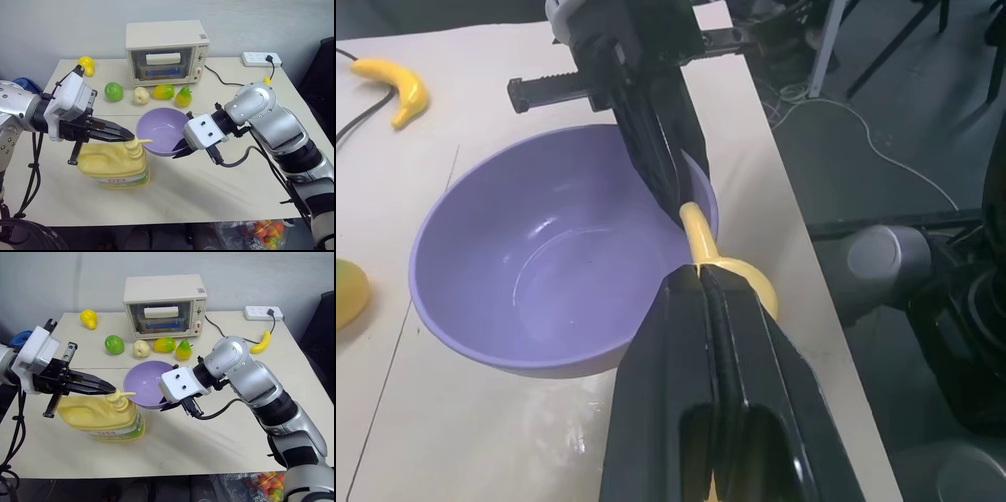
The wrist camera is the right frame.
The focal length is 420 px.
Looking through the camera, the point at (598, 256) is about 21.4 centimeters away.
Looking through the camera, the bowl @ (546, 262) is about 21.3 centimeters away.
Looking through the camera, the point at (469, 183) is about 19.8 centimeters away.
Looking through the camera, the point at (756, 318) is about 7.0 centimeters away.
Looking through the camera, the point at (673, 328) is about 6.7 centimeters away.
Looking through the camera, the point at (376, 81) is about 61.1 centimeters away.
